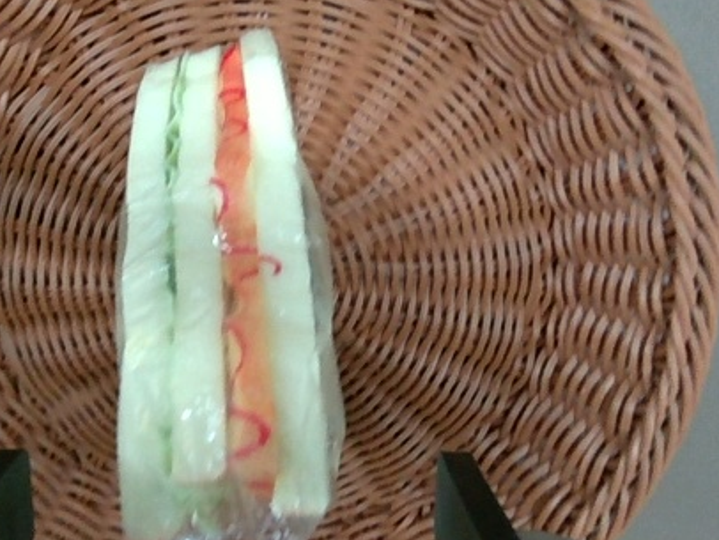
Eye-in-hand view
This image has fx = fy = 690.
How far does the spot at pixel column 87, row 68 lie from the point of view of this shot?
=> roughly 234 millimetres
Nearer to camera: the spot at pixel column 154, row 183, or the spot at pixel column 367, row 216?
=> the spot at pixel column 154, row 183
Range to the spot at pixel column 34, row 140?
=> roughly 238 millimetres
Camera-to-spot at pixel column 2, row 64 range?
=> roughly 222 millimetres
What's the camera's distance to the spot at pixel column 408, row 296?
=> roughly 261 millimetres
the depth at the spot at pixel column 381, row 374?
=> roughly 269 millimetres
